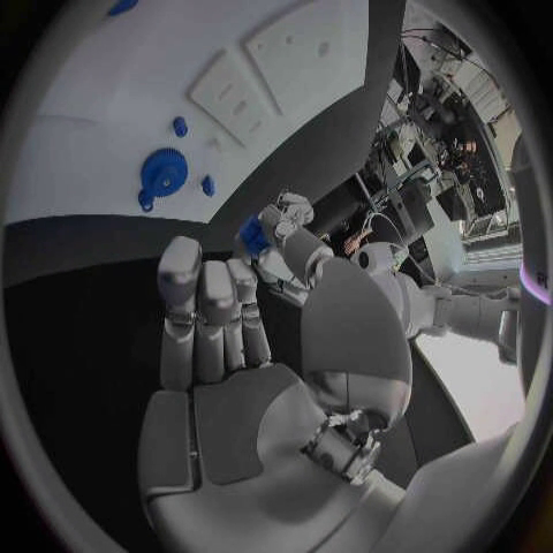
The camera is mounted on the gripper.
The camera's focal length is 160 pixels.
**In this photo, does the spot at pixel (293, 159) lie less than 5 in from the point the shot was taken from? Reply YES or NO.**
NO.

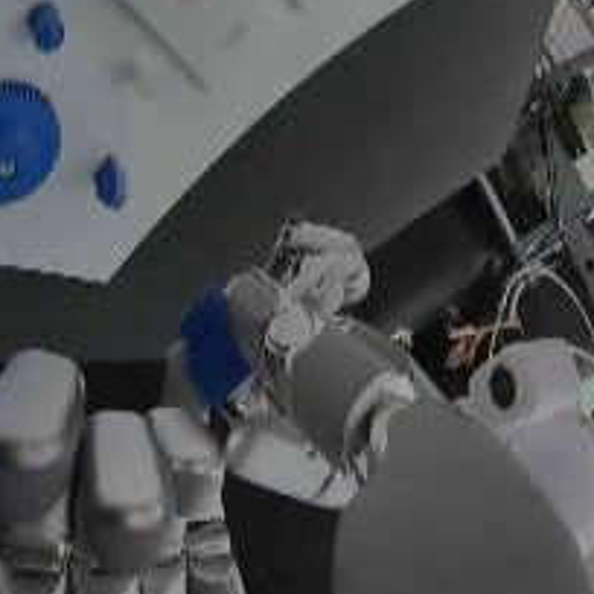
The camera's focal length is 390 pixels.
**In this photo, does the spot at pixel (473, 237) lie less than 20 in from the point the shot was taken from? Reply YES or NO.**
NO.

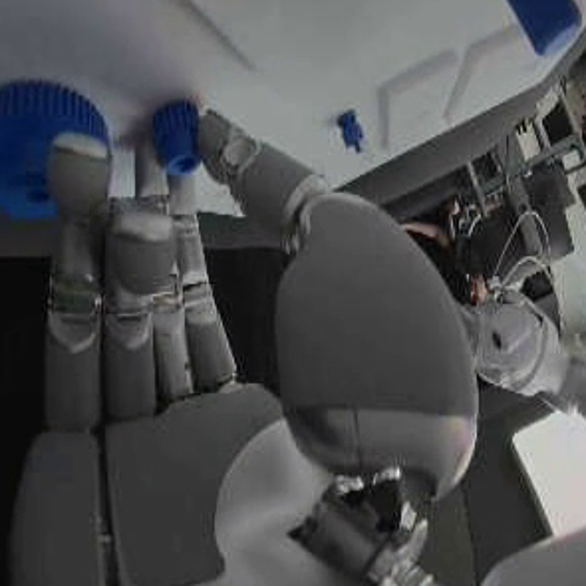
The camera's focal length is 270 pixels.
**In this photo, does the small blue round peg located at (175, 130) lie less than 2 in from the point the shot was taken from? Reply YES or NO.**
NO.

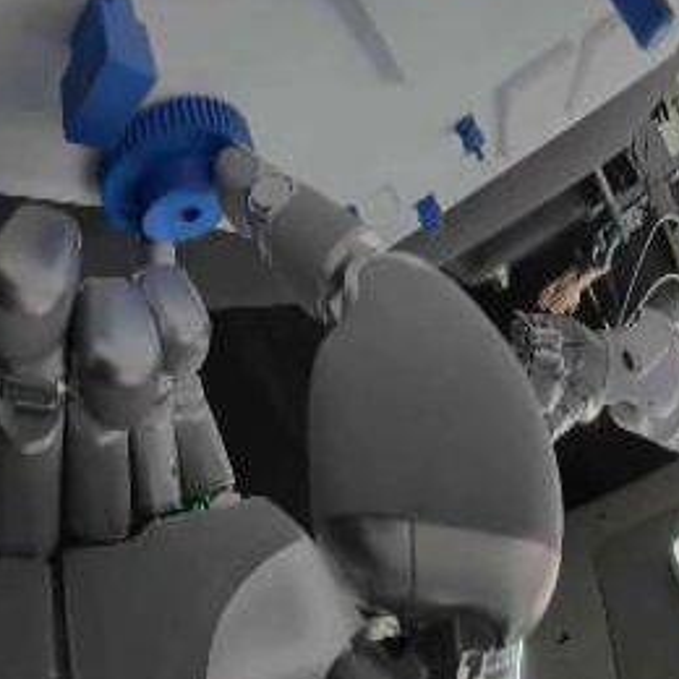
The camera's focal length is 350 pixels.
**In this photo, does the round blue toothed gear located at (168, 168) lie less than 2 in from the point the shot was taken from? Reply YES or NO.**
NO.

